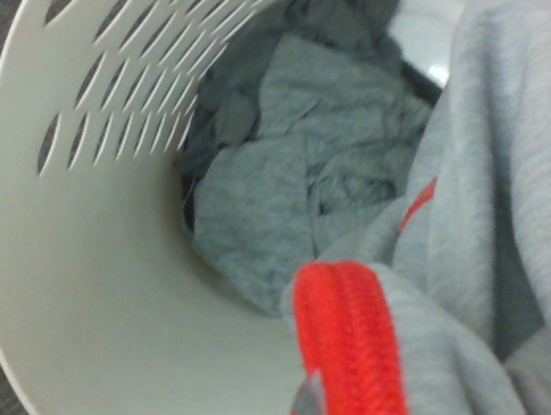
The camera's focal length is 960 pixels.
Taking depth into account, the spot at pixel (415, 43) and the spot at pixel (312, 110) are 17.8 cm apart.
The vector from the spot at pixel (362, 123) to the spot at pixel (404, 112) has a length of 4.9 cm.
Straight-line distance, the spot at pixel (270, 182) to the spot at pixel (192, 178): 12.1 cm.
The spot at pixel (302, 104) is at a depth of 100.2 cm.
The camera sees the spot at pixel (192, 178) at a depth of 109.1 cm.
